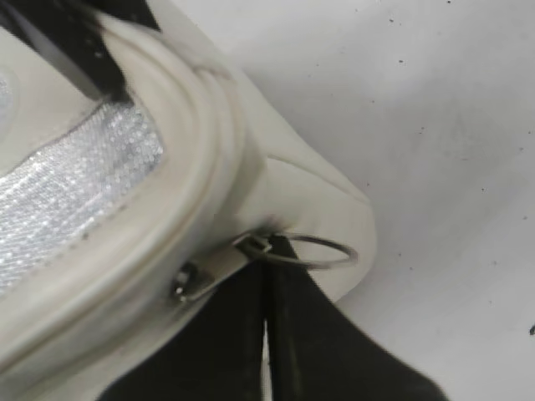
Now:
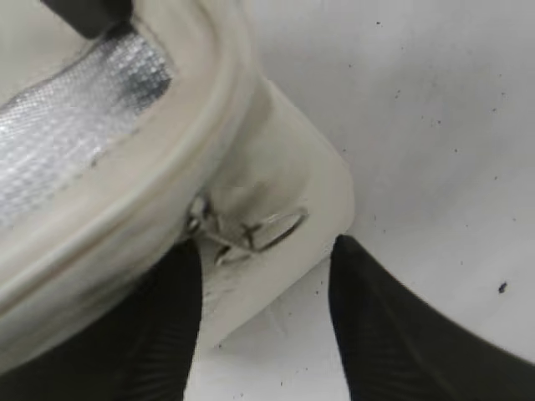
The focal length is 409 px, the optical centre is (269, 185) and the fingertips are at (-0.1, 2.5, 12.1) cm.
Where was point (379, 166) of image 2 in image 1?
[402, 201]
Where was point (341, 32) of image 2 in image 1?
[363, 70]
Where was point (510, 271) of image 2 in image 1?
out of view
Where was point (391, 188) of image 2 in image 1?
[416, 224]
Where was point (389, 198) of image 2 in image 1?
[414, 234]
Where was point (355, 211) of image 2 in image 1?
[378, 248]
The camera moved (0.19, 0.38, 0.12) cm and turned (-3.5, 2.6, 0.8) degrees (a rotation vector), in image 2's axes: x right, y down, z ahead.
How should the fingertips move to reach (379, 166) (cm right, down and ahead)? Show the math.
In image 1: (402, 201)
Lens distortion: small
Corrected for the turn = (402, 201) rotated by (3.5, -2.6, -0.8) degrees = (382, 174)
Parallax in y = 174 - 166 = 8 px, too small to triangulate
Depth ≈ 16.9 cm
Right of the camera = (x - centre x) · depth / focal length = (379 - 269) · 16.9 / 409 = 4.5 cm
Down from the camera = (y - centre y) · depth / focal length = (166 - 185) · 16.9 / 409 = -0.8 cm
Offset = (right, down, depth) - fingertips = (4.5, -0.8, 16.9) - (-0.1, 2.5, 12.1) = (4.6, -3.3, 4.8) cm
Would closing now pinch that exact spot? no
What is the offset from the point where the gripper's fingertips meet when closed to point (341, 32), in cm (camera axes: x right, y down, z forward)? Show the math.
In image 1: (363, 70)
Lens distortion: small, but the point shifts too little to triangulate reliably
Depth ≈ 18.6 cm
Right of the camera = (x - centre x) · depth / focal length = (341 - 269) · 18.6 / 409 = 3.3 cm
Down from the camera = (y - centre y) · depth / focal length = (32 - 185) · 18.6 / 409 = -7.0 cm
Offset = (right, down, depth) - fingertips = (3.3, -7.0, 18.6) - (-0.1, 2.5, 12.1) = (3.4, -9.5, 6.5) cm
Would closing now pinch that exact spot? no
